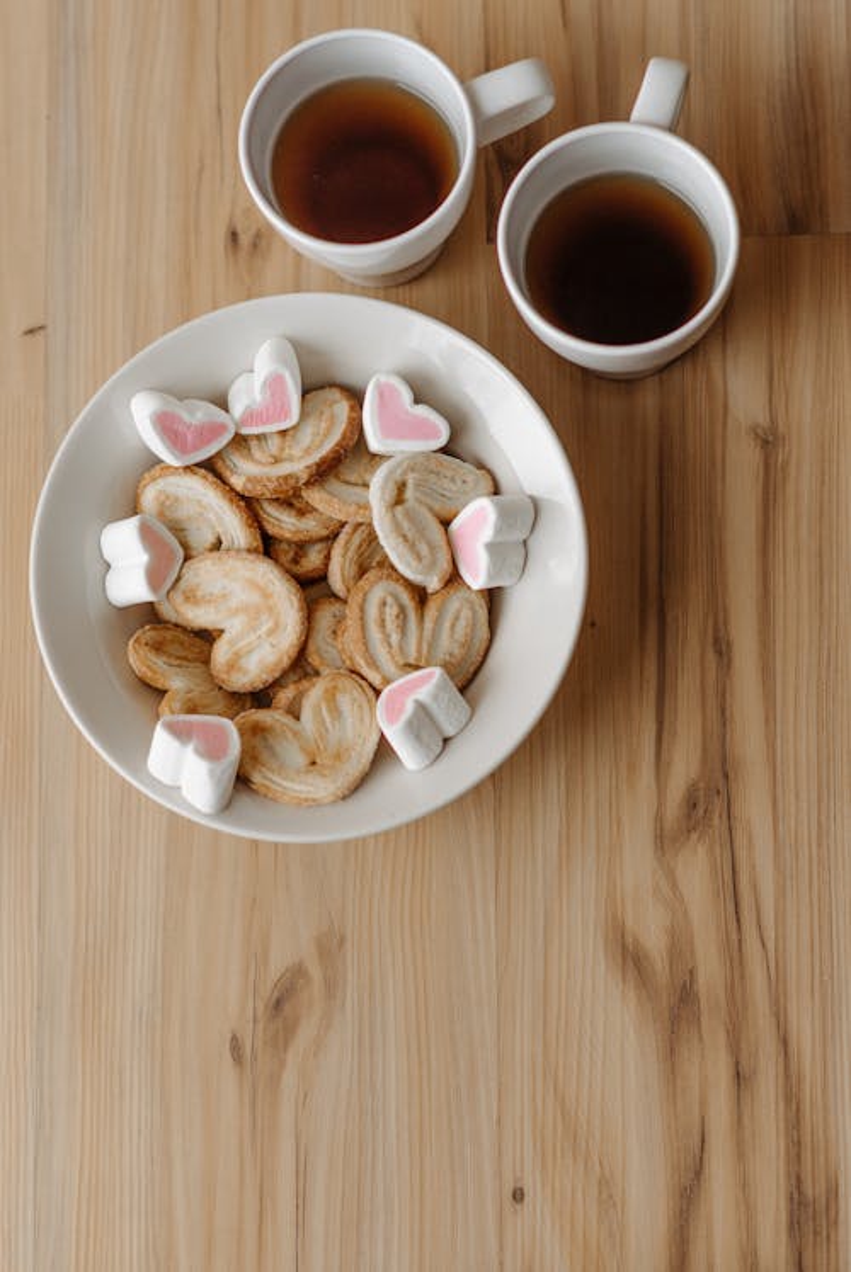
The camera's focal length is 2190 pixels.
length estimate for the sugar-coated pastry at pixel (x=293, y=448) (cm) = 5.9
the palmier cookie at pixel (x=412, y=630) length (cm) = 5.6
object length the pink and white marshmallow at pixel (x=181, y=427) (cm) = 4.0
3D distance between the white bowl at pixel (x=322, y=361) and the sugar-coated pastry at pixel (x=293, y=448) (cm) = 3.6
